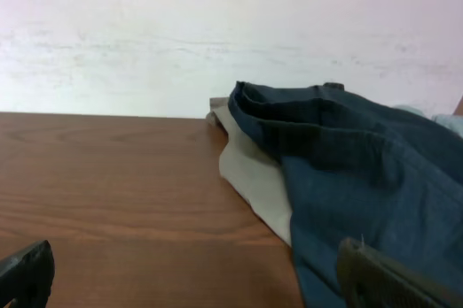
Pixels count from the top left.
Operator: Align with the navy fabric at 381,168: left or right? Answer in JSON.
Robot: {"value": "right"}
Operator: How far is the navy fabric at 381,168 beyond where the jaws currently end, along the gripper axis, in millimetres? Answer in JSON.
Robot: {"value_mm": 141}
